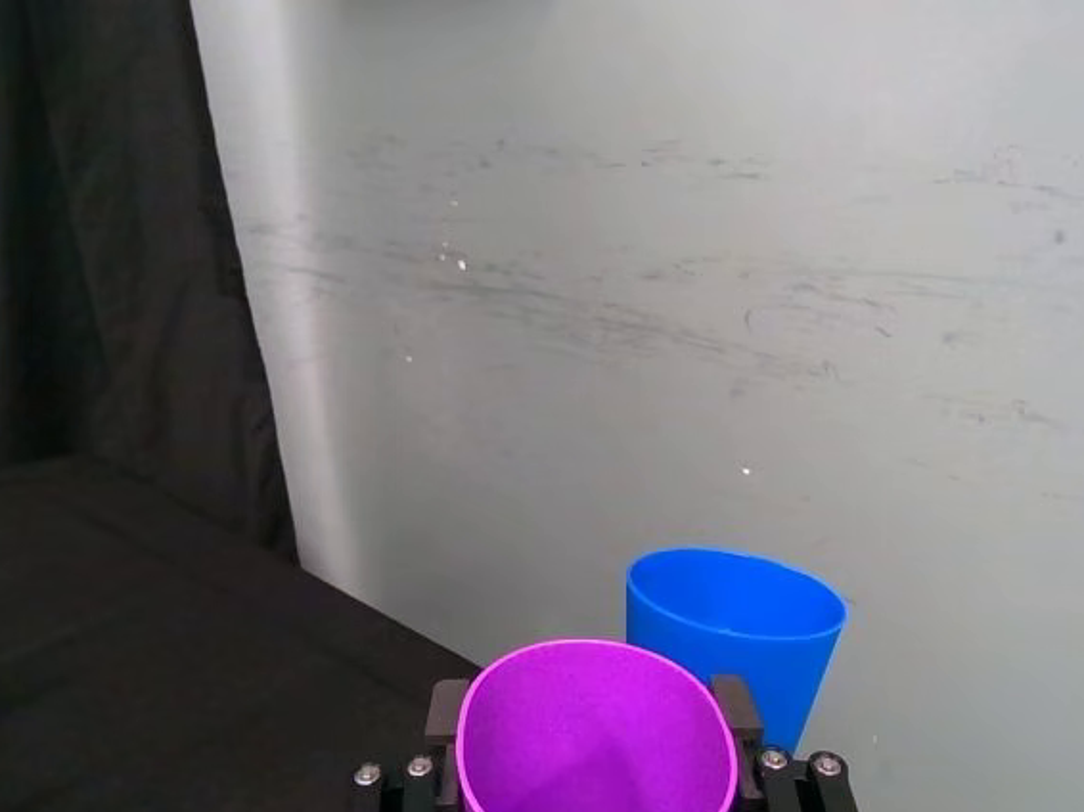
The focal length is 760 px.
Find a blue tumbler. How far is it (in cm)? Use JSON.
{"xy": [732, 602], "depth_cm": 26.8}
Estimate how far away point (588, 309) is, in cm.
68.6
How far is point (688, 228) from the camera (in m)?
0.605
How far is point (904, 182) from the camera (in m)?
0.503
